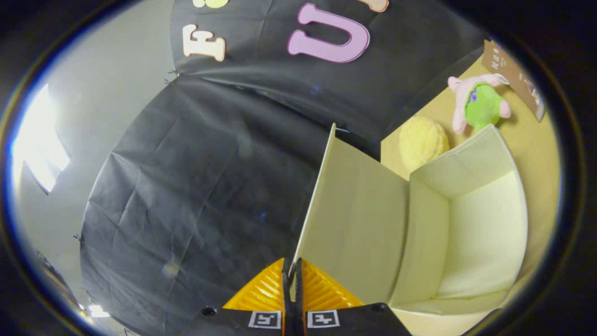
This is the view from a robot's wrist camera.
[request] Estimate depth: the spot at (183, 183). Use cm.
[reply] around 63.5 cm
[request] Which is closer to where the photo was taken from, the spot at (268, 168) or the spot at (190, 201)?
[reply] the spot at (190, 201)
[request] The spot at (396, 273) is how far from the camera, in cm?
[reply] around 18.3 cm
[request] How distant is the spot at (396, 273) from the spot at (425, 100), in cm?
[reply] around 77.6 cm
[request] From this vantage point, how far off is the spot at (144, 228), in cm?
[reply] around 51.0 cm
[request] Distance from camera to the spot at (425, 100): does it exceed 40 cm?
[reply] yes
